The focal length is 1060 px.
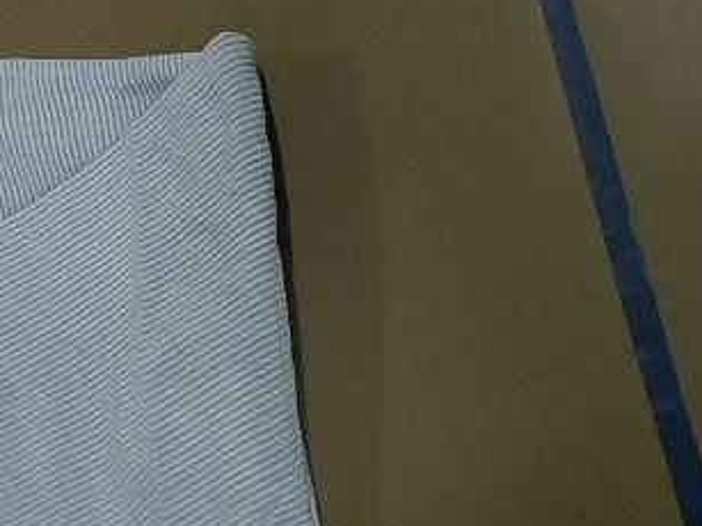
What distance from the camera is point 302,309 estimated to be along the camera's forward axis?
0.355 m

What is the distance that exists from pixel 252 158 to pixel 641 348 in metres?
0.138

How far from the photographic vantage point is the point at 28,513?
374 mm

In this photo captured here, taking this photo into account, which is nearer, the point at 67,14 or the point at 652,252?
the point at 652,252

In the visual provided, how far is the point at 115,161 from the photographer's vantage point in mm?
381

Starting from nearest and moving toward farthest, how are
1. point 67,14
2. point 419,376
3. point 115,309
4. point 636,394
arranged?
point 636,394
point 419,376
point 115,309
point 67,14

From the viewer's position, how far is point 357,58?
1.193 feet

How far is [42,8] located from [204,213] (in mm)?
122

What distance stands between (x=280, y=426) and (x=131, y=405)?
5.9 centimetres

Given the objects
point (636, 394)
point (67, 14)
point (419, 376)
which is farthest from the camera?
point (67, 14)

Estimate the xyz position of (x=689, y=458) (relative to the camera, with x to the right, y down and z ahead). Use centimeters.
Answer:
(10.0, 5.8, 30.6)

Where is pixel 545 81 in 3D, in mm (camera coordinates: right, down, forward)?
(63, -59, 340)

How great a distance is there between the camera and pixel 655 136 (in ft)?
1.065

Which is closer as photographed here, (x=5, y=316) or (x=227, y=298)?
(x=227, y=298)

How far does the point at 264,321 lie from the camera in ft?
1.111

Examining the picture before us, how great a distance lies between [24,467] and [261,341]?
0.106 metres

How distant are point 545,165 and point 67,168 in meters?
0.177

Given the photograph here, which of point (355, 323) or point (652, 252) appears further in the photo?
point (355, 323)

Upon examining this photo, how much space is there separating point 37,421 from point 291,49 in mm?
159

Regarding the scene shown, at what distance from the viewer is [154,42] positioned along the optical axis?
1.290 ft

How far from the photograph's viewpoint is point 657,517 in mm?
307

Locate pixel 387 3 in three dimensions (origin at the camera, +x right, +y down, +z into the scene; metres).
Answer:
(0.013, -0.089, 0.363)

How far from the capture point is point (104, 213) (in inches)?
14.98
